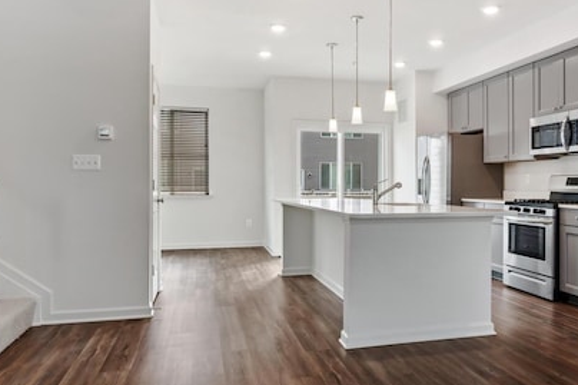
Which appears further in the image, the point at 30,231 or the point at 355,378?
the point at 30,231

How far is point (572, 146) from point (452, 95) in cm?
241

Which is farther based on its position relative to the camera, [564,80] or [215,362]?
[564,80]

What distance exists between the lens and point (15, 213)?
3.84 metres

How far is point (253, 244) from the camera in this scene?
8.04 metres

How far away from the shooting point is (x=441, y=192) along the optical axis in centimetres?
584

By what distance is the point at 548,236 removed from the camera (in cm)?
413

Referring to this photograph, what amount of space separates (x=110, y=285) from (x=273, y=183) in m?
3.45

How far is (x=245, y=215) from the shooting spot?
8.05m

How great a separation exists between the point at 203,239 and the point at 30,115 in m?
4.34

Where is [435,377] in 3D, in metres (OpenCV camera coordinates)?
(0.79, 0.99, 2.59)

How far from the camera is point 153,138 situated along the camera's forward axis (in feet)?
14.5

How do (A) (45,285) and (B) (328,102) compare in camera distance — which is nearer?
(A) (45,285)

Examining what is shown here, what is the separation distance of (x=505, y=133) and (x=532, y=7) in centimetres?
144

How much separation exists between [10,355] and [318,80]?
5.20 metres

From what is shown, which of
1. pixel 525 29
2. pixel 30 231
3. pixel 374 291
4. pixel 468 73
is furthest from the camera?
pixel 468 73

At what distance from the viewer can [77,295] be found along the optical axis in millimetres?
3911

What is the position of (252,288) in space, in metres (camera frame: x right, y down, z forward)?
(-0.34, 0.94, 4.95)

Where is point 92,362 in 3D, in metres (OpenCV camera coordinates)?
(-1.12, 0.99, 3.02)

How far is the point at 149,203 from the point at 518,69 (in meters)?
3.88

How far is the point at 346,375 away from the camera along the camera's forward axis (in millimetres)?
2656

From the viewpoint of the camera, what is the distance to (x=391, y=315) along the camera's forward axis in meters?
3.16

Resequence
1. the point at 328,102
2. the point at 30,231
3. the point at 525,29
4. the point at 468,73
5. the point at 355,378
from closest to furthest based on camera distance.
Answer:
the point at 355,378, the point at 30,231, the point at 525,29, the point at 468,73, the point at 328,102
